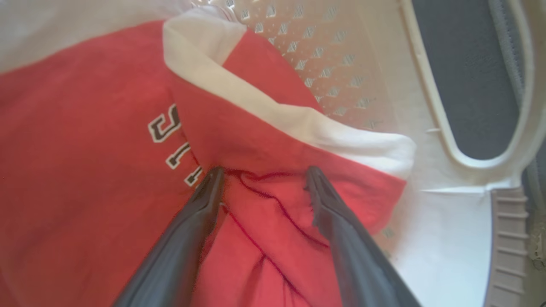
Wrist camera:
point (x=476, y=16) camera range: 21.3 cm.
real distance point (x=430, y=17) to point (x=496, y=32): 7.6 cm.
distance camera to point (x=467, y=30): 22.6 cm.
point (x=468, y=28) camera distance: 22.5 cm.
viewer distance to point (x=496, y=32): 20.5 cm.
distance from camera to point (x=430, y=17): 25.5 cm.
